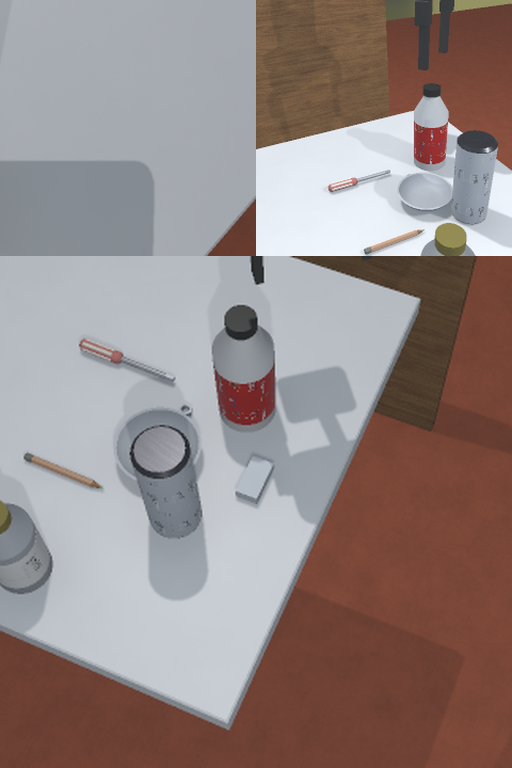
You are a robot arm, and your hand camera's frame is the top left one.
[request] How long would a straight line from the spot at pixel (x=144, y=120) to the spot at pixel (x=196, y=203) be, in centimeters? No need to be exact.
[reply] ~4cm.
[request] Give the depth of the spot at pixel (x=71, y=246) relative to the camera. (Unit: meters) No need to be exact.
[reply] ~0.31m.
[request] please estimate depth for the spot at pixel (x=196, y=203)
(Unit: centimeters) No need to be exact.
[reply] ~31cm.
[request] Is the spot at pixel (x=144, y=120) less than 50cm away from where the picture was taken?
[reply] Yes.
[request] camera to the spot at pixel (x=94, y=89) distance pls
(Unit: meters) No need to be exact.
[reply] ~0.29m.
